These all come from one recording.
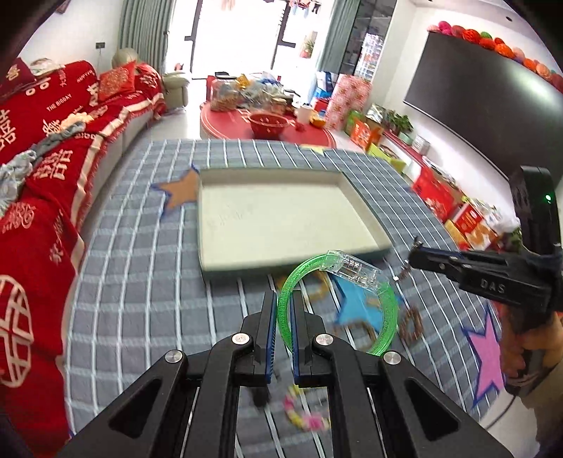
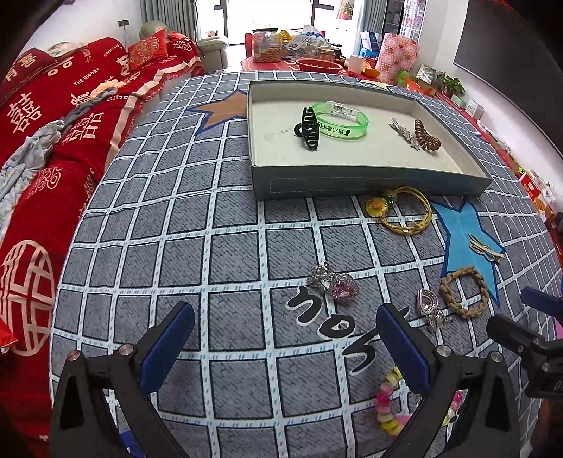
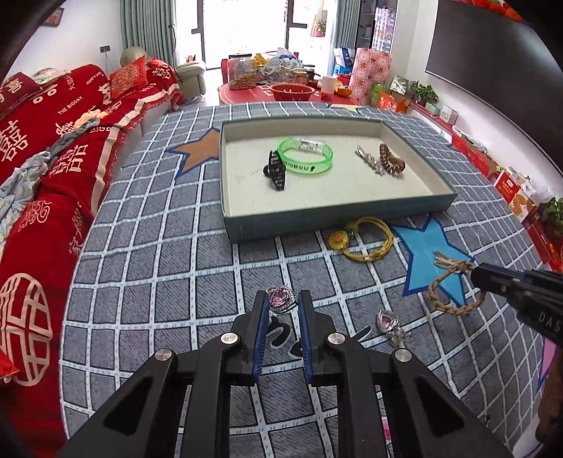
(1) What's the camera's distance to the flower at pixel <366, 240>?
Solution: Approximately 20.5cm.
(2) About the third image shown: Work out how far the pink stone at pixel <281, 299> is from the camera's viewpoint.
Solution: It's 13.3cm away.
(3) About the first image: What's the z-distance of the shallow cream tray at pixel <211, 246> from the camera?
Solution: That's 28.5cm.
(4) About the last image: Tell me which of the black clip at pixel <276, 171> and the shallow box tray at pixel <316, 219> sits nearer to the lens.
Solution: The shallow box tray sits closer.
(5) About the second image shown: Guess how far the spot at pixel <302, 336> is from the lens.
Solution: 12.0cm.
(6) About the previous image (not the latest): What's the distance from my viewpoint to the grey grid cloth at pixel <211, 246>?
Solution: Roughly 14.8cm from the viewpoint.
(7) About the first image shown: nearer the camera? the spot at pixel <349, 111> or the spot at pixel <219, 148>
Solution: That would be the spot at pixel <219, 148>.
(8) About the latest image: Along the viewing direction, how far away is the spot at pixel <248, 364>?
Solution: The camera is 6.6cm from the spot at pixel <248, 364>.
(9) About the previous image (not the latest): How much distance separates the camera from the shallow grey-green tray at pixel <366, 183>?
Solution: 16.3cm, roughly.
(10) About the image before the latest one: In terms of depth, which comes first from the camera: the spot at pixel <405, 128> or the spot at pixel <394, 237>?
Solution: The nearer one is the spot at pixel <394, 237>.
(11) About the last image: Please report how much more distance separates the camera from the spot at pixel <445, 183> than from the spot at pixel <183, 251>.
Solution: Something like 4.8cm.
